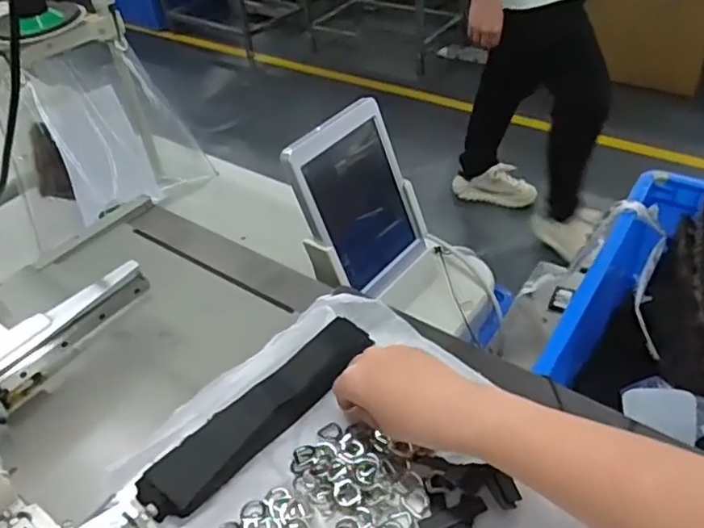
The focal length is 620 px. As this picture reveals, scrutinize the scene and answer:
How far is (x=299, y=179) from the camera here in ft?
2.111

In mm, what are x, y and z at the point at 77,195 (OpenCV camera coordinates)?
(-399, -99, 905)

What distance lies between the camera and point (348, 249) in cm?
71.2

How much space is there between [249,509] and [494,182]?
177.8 cm

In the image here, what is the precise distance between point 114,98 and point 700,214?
0.836m

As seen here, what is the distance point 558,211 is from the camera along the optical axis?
181.5cm

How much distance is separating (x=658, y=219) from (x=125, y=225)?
2.263 feet

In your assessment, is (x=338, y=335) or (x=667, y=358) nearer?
(x=338, y=335)

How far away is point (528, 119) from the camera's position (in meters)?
1.879

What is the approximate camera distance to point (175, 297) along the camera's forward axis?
645mm

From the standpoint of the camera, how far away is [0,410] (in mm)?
512

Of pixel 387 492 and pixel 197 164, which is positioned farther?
pixel 197 164

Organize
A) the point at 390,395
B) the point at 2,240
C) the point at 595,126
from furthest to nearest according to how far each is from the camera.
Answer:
1. the point at 595,126
2. the point at 2,240
3. the point at 390,395

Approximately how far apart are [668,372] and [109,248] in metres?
0.705

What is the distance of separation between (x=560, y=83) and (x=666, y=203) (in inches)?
36.08

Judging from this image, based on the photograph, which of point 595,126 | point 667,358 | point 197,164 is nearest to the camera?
point 667,358

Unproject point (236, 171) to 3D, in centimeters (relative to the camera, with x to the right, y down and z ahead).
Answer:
(-19.6, -15.7, 105.5)

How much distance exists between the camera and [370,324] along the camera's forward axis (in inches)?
22.43

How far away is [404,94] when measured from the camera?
2.196m

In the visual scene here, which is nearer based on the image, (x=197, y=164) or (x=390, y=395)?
(x=390, y=395)

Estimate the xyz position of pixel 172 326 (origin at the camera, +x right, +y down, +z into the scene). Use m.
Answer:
(-0.182, 0.063, 0.630)

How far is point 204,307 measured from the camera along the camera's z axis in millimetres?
642

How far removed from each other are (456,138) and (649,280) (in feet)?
4.479
